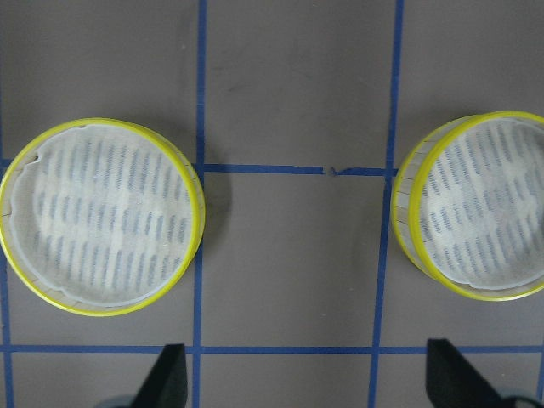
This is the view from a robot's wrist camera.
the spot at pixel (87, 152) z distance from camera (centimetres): 45.4
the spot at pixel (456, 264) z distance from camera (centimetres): 49.7
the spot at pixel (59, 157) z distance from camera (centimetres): 45.0
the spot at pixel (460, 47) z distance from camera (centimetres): 48.5
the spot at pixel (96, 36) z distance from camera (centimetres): 46.3
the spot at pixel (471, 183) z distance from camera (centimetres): 48.4
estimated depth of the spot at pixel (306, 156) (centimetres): 49.3
